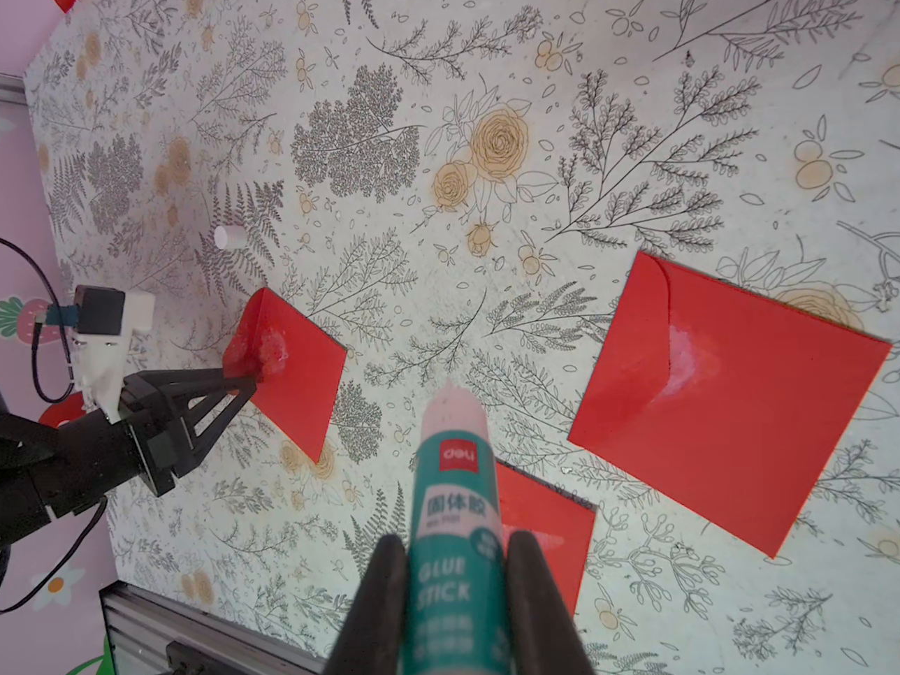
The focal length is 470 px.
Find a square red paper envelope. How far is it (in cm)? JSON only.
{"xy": [729, 384], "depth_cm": 23.5}
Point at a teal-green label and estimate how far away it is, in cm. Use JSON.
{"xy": [458, 597], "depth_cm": 7.5}
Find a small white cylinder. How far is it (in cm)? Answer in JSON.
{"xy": [230, 236], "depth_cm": 42.6}
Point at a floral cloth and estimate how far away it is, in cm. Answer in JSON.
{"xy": [808, 90], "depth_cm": 20.7}
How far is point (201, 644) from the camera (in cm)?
55.9
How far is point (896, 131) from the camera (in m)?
0.193
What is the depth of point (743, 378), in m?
0.231
